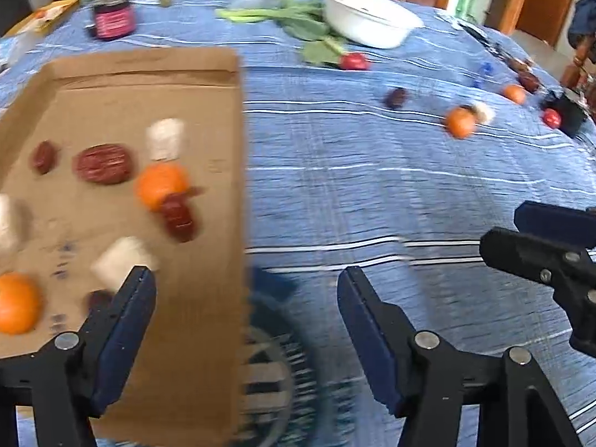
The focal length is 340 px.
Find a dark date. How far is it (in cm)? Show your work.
Pixel: (108, 164)
Edge pixels: (102, 144), (102, 184)
Size in pixels = 184 - 144 = 40 px
True size ≈ 2.7 cm
Distance from the camera = focal length · true size / size in pixels = 340 · 2.7 / 40 = 23.0 cm
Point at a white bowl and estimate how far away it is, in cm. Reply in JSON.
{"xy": [373, 21], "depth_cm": 36.2}
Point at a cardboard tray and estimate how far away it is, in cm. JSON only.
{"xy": [182, 395], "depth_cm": 14.5}
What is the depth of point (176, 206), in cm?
19.1
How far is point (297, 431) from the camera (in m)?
0.135
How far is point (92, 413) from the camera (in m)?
0.058
